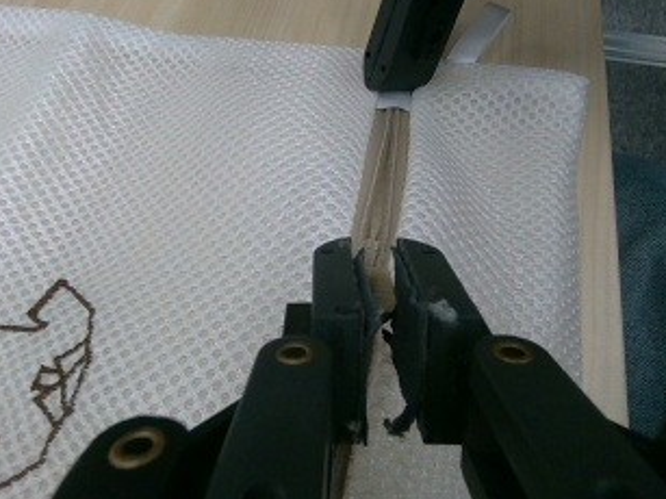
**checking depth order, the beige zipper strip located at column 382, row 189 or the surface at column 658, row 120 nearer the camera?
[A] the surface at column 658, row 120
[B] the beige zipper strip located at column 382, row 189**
B

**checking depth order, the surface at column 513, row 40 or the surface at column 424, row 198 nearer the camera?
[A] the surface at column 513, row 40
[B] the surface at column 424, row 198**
B

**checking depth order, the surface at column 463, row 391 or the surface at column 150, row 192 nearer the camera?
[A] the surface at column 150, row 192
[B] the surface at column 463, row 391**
B

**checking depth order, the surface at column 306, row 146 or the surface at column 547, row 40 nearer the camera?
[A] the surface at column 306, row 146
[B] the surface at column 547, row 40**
A

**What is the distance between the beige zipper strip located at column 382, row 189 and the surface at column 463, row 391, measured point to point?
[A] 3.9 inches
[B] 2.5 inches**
A

